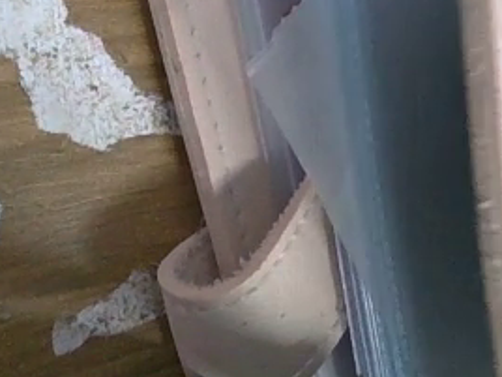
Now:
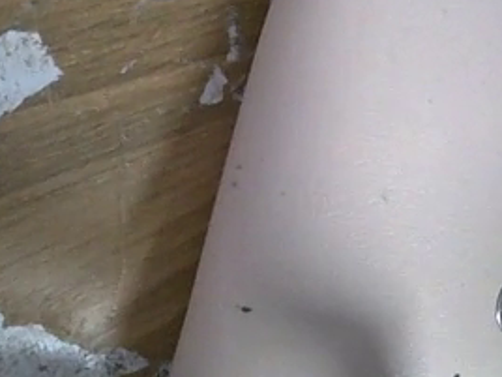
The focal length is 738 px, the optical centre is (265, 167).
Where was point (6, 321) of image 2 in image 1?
[69, 18]
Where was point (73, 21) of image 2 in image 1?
out of view
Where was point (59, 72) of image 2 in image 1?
out of view
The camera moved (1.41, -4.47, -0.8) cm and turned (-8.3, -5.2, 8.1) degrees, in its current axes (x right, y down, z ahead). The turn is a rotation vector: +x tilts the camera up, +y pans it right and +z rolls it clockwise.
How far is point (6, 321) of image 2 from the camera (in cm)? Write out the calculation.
Same point in image 1: (69, 18)
Lens distortion: small
With the camera's turn undone = (69, 18) rotated by (8.3, 5.2, -8.1) degrees = (106, -67)
Disparity in y = -67 - 321 = -388 px
Pixels from centre = -67 - 167 = -234 px
Depth = (focal length * move down - pixels from centre * move ahead) / disparity = (738 * (-4.47) - (-234) * (-0.8)) / (-388) = (-3298.86 - 187.2) / (-388) = -3486.06 / (-388) = 9.0 cm
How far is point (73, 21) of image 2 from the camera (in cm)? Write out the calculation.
Same point in image 1: out of view, so can't triangulate
Estimated depth ≈ 9.1 cm
